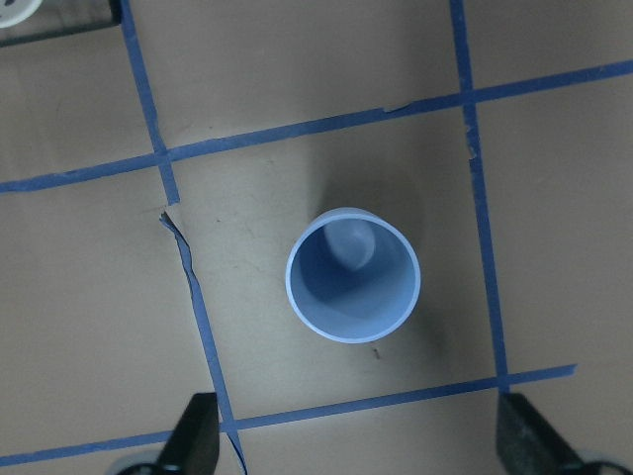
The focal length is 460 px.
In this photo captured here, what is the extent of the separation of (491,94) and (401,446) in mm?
306

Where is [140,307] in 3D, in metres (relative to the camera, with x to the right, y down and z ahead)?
(-0.149, 0.057, 0.383)

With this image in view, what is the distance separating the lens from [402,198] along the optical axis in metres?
0.365

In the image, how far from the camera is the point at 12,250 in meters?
0.374

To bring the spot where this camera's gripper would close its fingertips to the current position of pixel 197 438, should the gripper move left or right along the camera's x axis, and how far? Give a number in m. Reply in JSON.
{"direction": "left", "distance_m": 0.045}

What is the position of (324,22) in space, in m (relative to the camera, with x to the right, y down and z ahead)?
(0.004, -0.160, 0.339)

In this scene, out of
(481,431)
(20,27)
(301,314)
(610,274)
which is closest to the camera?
(301,314)

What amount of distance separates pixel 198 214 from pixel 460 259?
215 millimetres

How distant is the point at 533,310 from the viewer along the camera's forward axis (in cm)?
38.3

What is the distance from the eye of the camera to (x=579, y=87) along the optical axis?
0.347m

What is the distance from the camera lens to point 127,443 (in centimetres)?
40.8

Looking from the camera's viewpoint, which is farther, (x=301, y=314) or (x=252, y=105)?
(x=252, y=105)

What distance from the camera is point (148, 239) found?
0.372 m

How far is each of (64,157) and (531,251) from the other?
0.380 m

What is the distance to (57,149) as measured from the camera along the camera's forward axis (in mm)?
358

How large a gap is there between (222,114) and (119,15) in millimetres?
101

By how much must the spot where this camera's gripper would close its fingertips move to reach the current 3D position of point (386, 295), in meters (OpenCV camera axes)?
(0.033, -0.019, 0.153)

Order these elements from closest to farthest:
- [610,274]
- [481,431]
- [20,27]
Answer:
[20,27] < [610,274] < [481,431]

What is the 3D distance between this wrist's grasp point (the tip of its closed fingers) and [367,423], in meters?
0.267

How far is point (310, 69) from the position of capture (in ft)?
1.133

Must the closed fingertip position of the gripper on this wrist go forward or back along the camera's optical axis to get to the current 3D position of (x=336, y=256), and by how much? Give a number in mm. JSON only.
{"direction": "forward", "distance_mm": 212}

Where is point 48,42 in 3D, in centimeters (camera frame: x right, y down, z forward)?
(-20.2, -14.8, 34.2)

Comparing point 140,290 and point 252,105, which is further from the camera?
point 140,290

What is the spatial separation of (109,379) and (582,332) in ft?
1.331

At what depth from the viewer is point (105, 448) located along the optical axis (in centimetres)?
40.9

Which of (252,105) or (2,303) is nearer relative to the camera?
(252,105)

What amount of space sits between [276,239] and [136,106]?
0.148 metres
